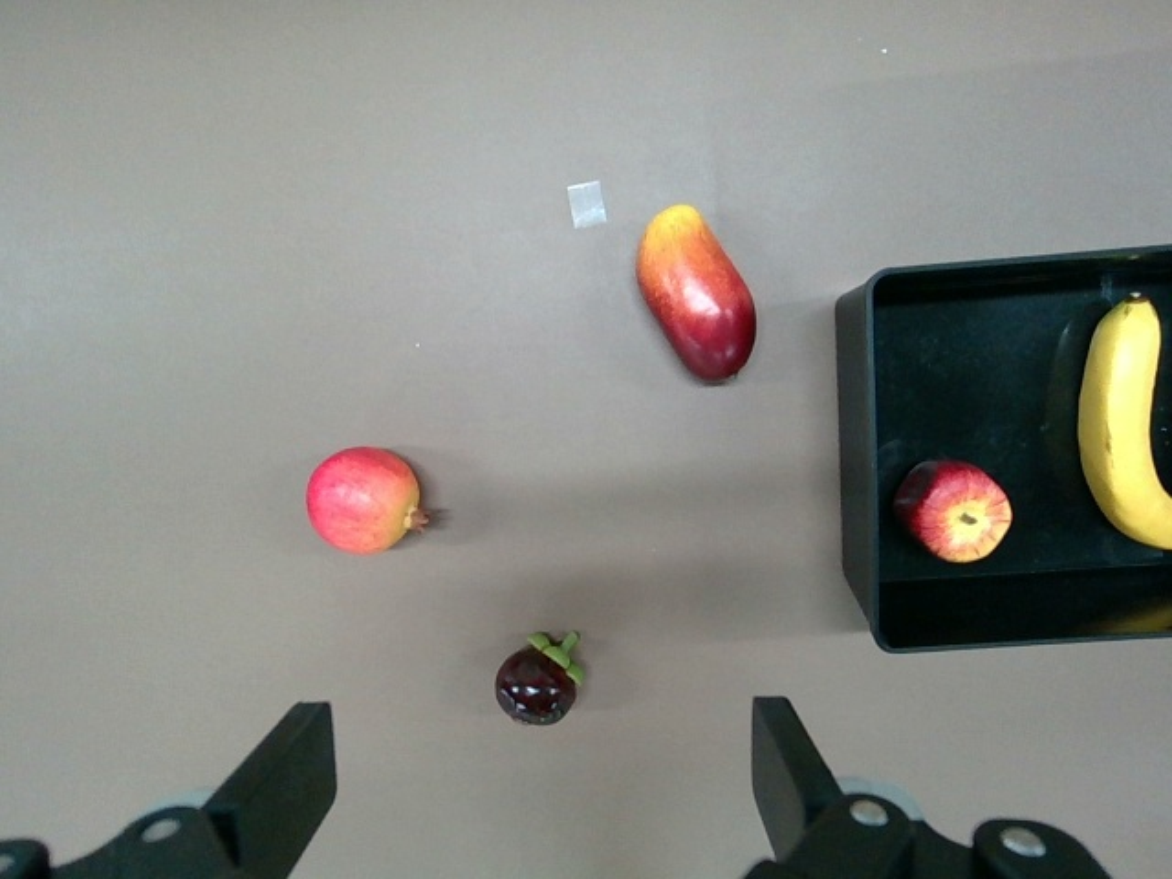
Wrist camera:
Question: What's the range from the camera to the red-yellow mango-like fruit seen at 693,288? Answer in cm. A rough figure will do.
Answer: 46

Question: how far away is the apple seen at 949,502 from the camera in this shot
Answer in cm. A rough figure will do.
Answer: 47

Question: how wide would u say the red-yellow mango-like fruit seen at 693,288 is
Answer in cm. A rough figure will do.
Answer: 6

